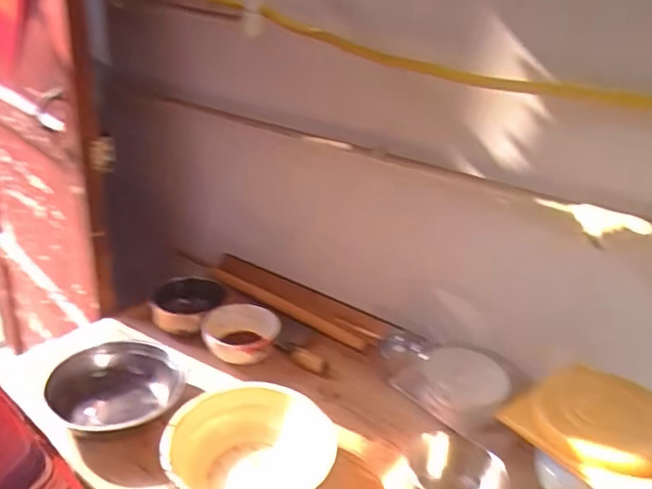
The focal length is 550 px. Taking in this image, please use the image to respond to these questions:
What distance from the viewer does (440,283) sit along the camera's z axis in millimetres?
1103

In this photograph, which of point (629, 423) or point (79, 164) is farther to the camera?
point (79, 164)

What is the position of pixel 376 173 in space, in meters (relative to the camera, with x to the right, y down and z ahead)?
(0.099, -0.139, 1.069)

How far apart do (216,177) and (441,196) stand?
0.68 metres

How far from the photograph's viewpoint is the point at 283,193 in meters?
1.29

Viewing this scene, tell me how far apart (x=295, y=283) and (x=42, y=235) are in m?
0.74

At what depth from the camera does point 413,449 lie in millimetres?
861

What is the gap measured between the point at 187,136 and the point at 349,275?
576 millimetres

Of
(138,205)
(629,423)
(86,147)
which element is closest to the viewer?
(629,423)

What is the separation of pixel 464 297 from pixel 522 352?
144 millimetres

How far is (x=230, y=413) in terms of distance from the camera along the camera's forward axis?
2.992 feet

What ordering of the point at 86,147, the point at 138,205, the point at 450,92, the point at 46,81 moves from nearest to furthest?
1. the point at 450,92
2. the point at 86,147
3. the point at 46,81
4. the point at 138,205

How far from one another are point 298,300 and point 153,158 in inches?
23.28

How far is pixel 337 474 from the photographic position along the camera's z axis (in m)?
0.86

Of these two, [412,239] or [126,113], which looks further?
[126,113]

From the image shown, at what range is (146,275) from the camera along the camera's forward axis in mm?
1599

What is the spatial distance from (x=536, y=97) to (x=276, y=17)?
603 millimetres

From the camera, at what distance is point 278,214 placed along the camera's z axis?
133.3 cm

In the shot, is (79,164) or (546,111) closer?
(546,111)

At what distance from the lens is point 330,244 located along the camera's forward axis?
126.5 centimetres

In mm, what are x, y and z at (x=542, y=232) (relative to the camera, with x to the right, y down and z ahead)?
(347, -20, 878)

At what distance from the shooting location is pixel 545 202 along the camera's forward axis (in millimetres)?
847

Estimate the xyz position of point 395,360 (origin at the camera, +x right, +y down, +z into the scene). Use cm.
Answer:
(13.2, 22.0, 103.9)
